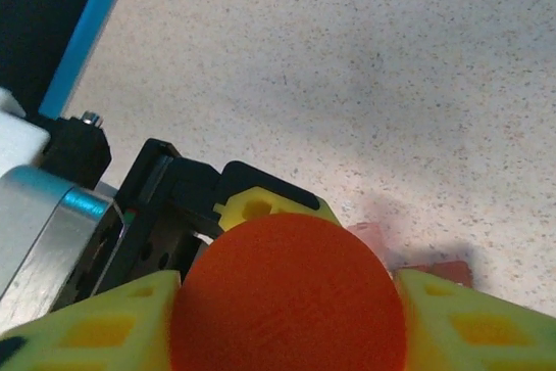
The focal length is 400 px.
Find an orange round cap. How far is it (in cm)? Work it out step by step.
Location: (288, 304)
Opposite edges: (174, 299), (399, 299)
Size in pixels = 399 - 174 = 225 px
Physical size ~ 4.4 cm
Depth = focal length * physical size / size in pixels = 400 * 4.4 / 225 = 7.8 cm
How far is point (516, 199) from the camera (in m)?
0.315
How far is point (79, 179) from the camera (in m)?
0.099
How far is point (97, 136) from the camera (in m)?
0.101
